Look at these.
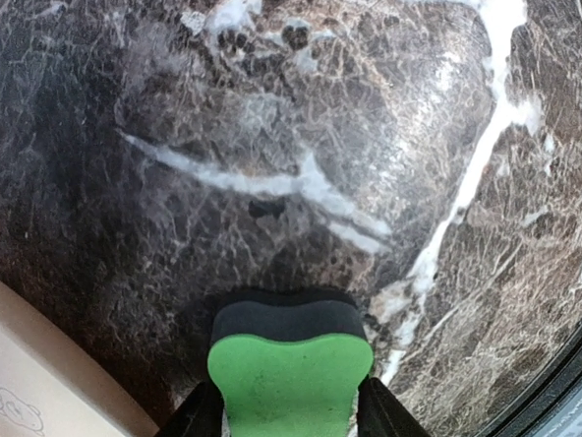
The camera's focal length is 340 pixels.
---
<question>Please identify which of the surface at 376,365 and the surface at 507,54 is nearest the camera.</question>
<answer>The nearer one is the surface at 507,54.</answer>
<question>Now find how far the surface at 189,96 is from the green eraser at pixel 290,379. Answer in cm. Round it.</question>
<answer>I get 7 cm.</answer>
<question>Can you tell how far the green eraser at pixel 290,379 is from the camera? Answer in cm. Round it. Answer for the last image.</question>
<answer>About 7 cm.</answer>
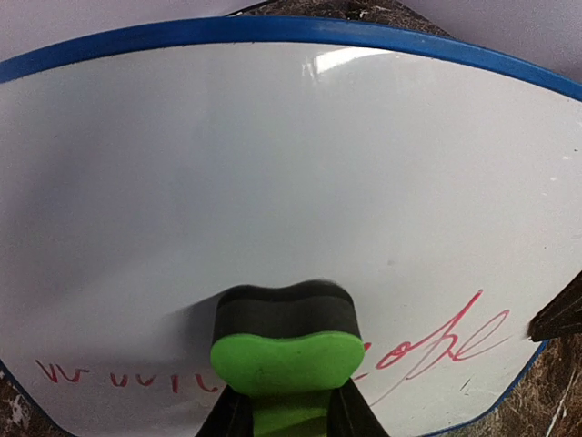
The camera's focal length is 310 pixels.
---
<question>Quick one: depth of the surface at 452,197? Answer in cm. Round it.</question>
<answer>Depth: 8 cm.</answer>
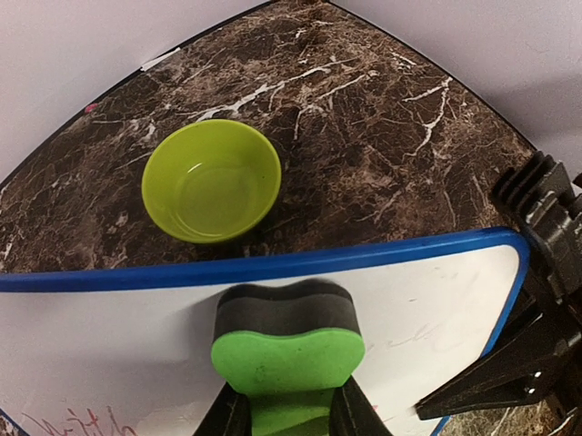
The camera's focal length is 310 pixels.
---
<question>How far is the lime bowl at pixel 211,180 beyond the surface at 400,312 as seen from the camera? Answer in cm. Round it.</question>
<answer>Roughly 19 cm.</answer>
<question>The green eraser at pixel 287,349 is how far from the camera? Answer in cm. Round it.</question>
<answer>I'd say 7 cm.</answer>
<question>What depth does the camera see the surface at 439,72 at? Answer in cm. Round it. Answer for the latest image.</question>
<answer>I'd estimate 39 cm.</answer>
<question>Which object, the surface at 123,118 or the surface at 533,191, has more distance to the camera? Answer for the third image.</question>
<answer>The surface at 123,118 is farther.</answer>
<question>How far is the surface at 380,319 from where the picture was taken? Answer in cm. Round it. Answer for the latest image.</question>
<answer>About 10 cm from the camera.</answer>
